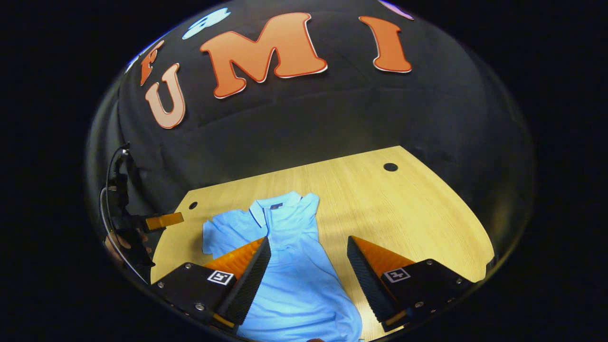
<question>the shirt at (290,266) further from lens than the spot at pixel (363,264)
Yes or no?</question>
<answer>yes</answer>
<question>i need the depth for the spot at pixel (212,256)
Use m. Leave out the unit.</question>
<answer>0.282</answer>
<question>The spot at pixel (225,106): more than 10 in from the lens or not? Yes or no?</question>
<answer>yes</answer>
